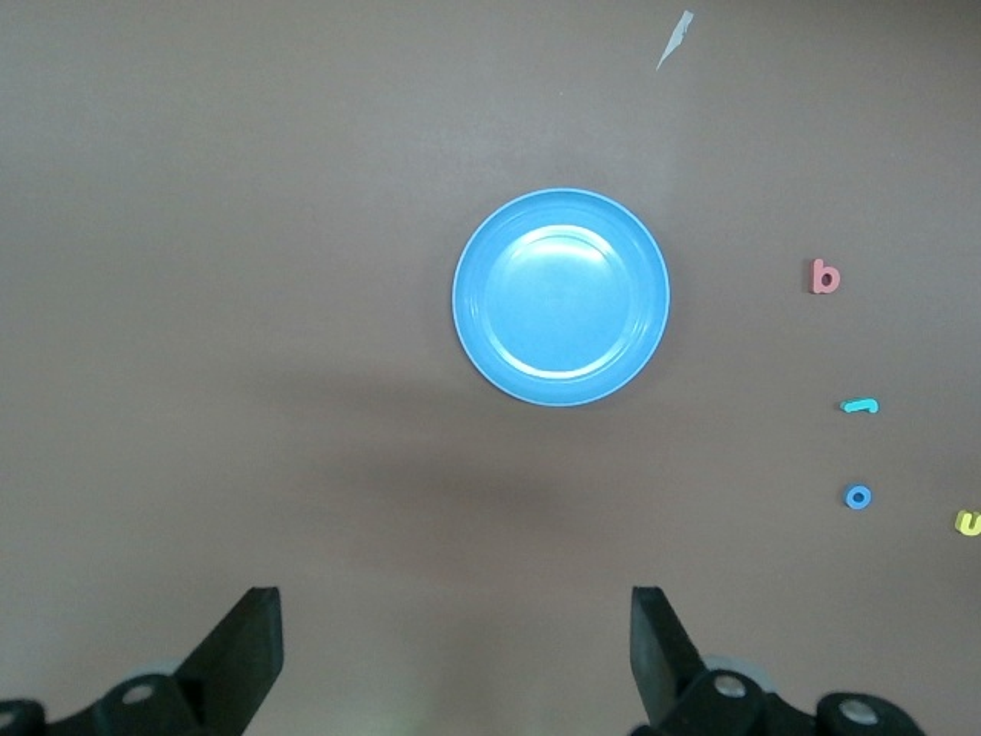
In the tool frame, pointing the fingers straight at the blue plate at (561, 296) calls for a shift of 7.2cm to the right and 10.0cm up.
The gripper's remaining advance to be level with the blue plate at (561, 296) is 40.3cm.
